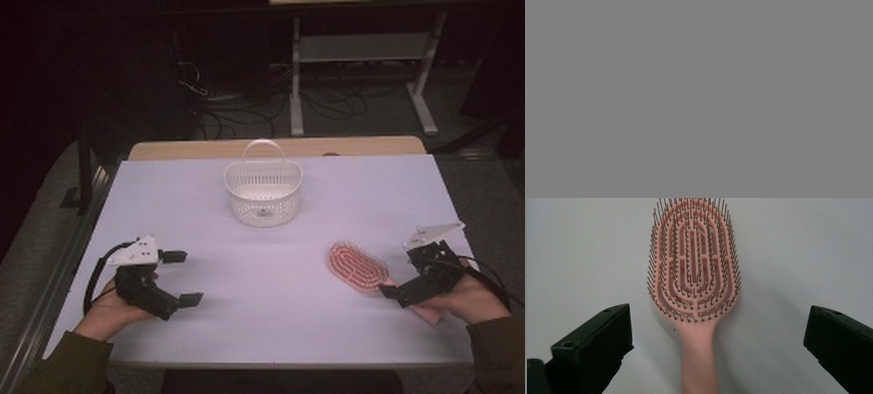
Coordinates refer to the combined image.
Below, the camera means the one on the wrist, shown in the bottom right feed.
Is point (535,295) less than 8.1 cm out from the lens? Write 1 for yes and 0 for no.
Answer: 0
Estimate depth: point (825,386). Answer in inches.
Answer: 4.9 in
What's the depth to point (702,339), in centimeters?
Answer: 11.8 cm
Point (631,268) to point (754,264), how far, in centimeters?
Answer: 11.1 cm
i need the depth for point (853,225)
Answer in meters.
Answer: 0.171 m
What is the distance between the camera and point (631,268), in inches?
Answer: 6.3 in
